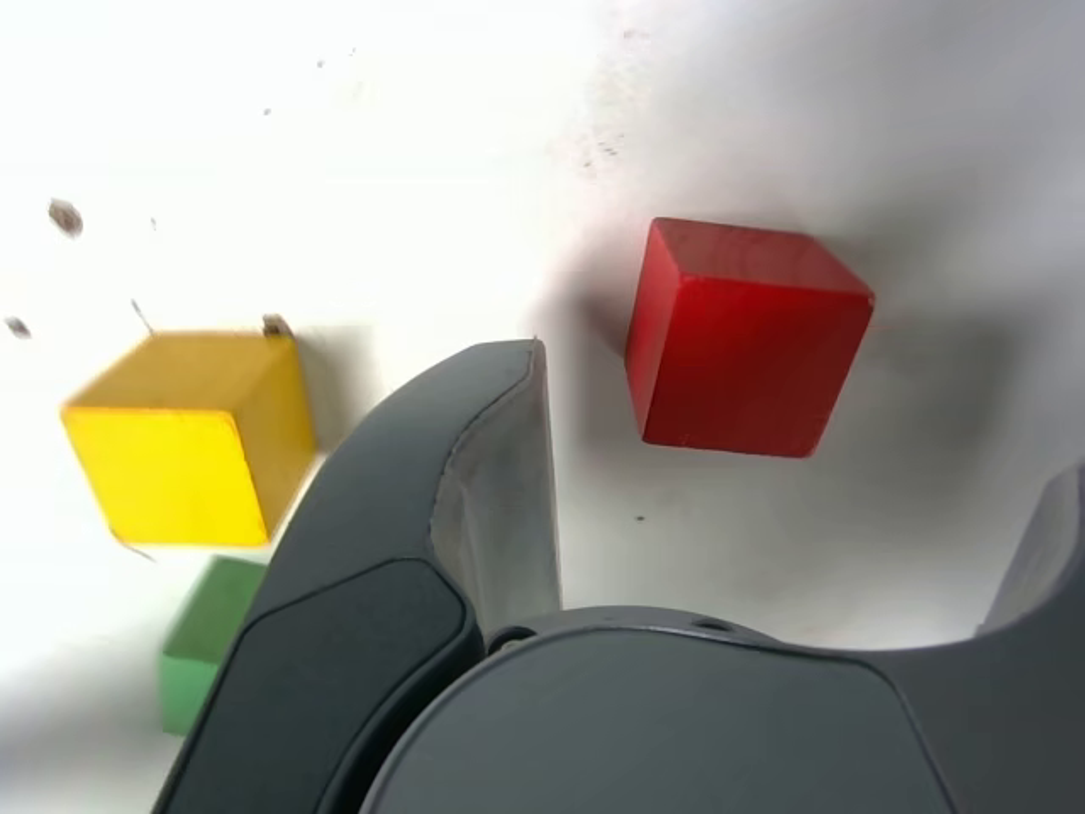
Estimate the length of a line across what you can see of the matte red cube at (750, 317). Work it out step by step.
Actual span ≈ 5.3 cm
Edges: (735, 450), (761, 229)
Apparent span = √((761 − 735)² + (450 − 229)²) = 223 px
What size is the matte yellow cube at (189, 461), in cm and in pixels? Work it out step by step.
Actual span ≈ 5.5 cm
Edges: (189, 333), (189, 543)
Apparent span = 543 − 333 = 210 px
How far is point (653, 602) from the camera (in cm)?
23.0
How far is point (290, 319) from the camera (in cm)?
17.7
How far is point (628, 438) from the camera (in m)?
0.20
